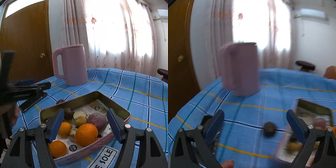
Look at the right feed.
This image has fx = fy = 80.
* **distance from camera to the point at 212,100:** 26.9 centimetres
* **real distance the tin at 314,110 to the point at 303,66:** 198.6 centimetres
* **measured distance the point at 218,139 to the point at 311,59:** 271.0 centimetres
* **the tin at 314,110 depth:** 19.6 centimetres
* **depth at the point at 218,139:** 15.0 centimetres
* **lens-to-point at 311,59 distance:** 183.0 centimetres
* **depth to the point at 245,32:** 86.1 centimetres
